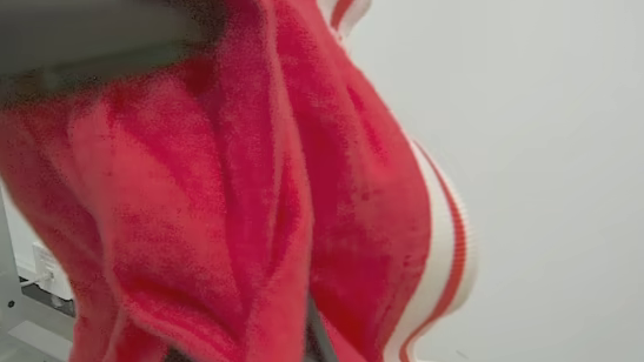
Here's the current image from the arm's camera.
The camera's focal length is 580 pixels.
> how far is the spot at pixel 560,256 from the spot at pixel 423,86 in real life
0.215 m.
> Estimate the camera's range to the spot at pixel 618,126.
0.521 m.
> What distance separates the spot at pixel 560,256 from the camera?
0.573 m.
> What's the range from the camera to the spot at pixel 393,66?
0.605 m.
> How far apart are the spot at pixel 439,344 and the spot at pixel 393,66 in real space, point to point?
0.320 m.
